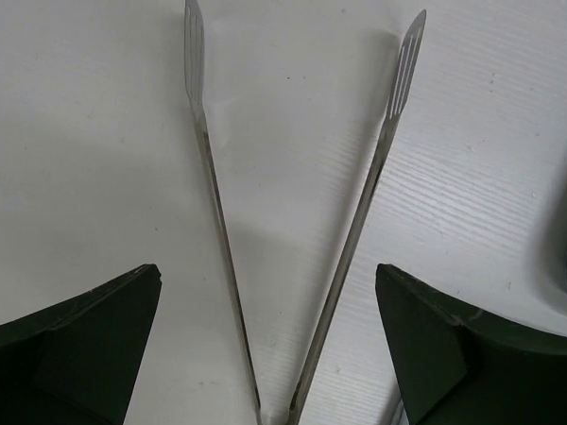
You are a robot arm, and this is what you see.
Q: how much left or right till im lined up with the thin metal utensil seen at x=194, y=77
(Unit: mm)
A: 46 to the left
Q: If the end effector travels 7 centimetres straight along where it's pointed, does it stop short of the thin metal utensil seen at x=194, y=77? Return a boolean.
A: True
